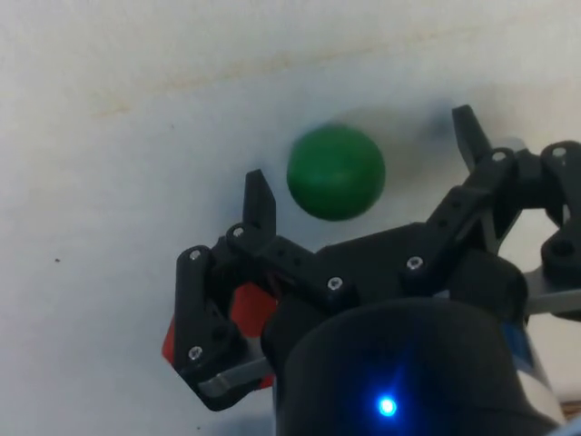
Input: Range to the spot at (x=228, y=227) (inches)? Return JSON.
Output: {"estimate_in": 12}
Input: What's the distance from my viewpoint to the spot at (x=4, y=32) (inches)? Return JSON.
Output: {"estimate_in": 10}
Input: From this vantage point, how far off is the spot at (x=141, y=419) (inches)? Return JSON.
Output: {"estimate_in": 17}
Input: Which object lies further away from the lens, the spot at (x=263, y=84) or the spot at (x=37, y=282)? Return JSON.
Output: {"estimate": "spot at (x=37, y=282)"}
